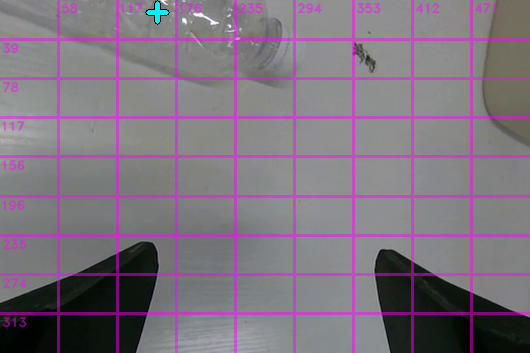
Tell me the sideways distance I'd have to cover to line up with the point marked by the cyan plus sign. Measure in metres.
left: 0.062 m
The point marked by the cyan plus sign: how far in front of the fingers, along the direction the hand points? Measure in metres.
0.140 m
